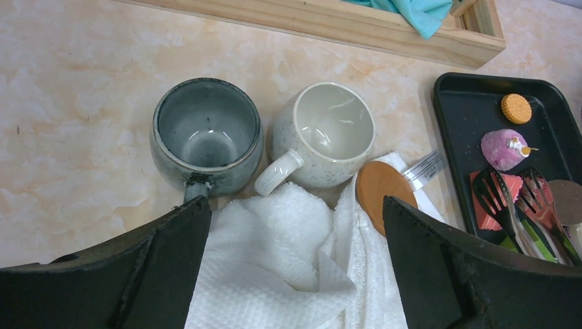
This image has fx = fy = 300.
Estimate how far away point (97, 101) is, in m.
0.295
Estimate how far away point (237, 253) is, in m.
0.211
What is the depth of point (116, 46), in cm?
31.8
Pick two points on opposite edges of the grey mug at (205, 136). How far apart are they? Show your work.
Actual span ≈ 9.7 cm
Edge pixels: (196, 78), (216, 197)
Span in the image = √((216 − 196)² + (197 − 78)²) = 121 px
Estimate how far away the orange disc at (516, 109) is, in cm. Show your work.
Actual span ≈ 4.8 cm
Edge pixels: (508, 94), (523, 123)
Span in the image = √((523 − 508)² + (123 − 94)²) = 33 px
Distance from the camera = focal length × actual span ÷ span in the image = 300 × 4.8 ÷ 33 = 43.6 cm
